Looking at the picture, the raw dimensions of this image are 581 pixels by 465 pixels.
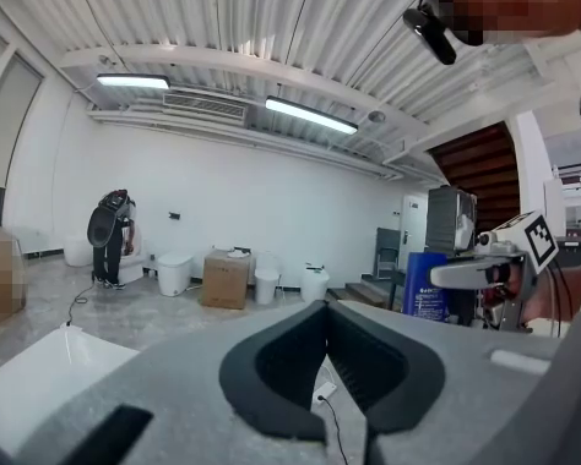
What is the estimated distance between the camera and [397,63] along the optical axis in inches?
46.01

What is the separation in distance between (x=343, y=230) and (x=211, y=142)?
3.01m

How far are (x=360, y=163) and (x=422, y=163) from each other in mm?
1300

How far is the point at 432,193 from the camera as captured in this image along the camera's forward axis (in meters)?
2.22

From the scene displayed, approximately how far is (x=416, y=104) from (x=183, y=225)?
395.3 cm

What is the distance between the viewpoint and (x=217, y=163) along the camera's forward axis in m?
3.10

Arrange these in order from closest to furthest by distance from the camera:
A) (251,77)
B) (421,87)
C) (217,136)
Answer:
(421,87) → (251,77) → (217,136)

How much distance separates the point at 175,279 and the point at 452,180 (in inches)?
187.77

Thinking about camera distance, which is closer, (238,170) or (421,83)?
(421,83)

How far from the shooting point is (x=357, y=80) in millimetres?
1588

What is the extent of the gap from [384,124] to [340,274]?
290.2 centimetres

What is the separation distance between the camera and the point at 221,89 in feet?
7.04

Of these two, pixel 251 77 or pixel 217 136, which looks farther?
pixel 217 136

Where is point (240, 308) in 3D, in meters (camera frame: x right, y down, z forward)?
(-0.691, 1.044, 2.493)

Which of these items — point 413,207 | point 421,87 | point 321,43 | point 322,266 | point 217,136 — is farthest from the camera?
point 413,207

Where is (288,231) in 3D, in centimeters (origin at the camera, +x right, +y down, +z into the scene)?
(-3.6, -1.0, 339.8)

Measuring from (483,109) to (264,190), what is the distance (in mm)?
3417

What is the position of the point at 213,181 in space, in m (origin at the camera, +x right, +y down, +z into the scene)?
(-1.346, -0.854, 3.110)

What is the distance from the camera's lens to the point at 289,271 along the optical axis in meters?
3.45

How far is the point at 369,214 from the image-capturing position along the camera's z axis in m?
3.71

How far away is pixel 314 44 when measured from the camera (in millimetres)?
1252

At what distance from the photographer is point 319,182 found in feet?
11.35
